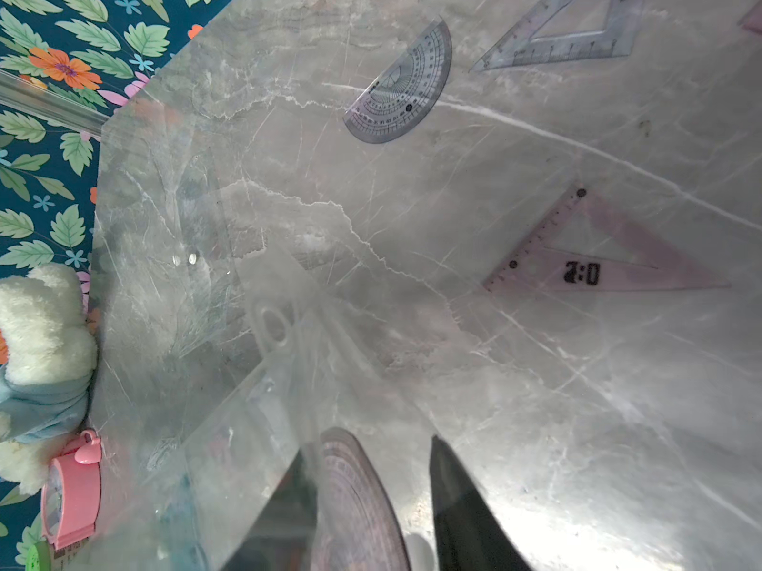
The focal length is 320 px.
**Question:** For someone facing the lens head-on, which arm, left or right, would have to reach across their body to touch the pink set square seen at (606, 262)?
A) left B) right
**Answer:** B

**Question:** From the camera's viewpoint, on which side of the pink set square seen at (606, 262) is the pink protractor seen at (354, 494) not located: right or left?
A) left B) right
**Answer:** B

